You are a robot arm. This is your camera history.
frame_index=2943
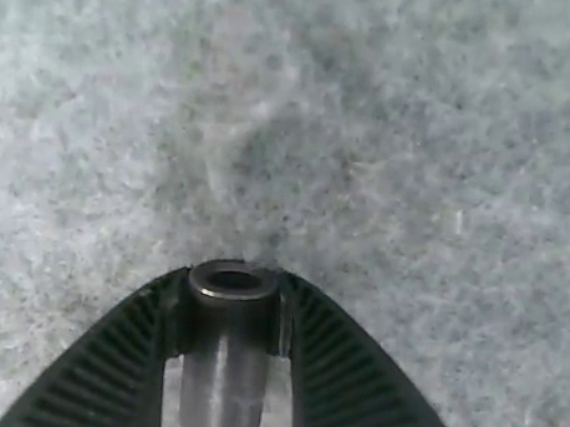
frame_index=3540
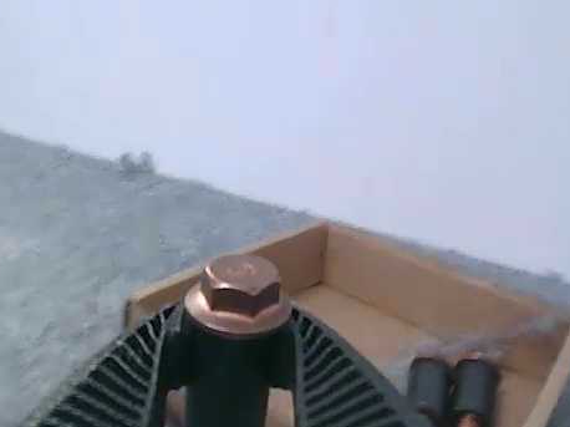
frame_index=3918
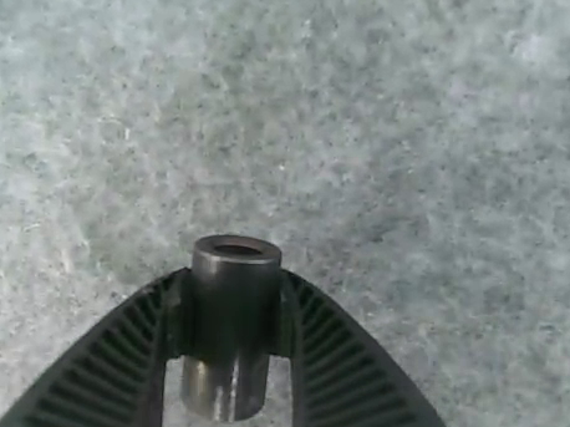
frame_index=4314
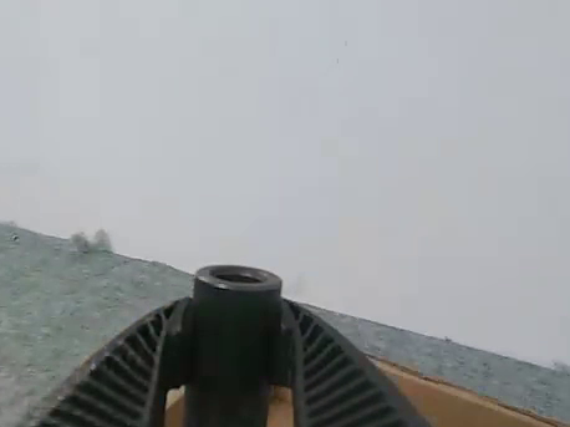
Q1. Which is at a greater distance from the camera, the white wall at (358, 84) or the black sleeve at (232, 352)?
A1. the white wall

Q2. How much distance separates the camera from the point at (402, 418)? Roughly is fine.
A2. roughly 9 centimetres

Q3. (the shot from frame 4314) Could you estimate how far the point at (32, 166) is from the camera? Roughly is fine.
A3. roughly 50 centimetres

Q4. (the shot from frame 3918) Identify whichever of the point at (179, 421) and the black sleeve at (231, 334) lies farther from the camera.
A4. the point at (179, 421)

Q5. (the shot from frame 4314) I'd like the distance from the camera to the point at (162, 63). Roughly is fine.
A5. roughly 42 centimetres

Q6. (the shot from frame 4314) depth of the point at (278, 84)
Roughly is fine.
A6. roughly 39 centimetres

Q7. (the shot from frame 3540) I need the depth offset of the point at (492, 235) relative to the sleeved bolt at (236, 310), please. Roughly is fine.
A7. roughly 30 centimetres

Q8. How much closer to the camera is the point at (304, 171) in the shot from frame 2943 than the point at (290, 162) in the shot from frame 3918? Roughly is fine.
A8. 2 centimetres

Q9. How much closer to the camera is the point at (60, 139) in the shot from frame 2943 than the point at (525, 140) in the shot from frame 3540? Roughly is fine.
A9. 27 centimetres

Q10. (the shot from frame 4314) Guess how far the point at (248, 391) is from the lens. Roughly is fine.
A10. roughly 12 centimetres

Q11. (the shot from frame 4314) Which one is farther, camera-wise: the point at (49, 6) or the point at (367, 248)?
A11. the point at (49, 6)

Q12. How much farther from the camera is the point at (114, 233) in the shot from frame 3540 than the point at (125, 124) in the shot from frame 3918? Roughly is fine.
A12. 25 centimetres

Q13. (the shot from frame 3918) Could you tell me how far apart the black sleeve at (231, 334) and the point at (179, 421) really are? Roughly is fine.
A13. roughly 5 centimetres

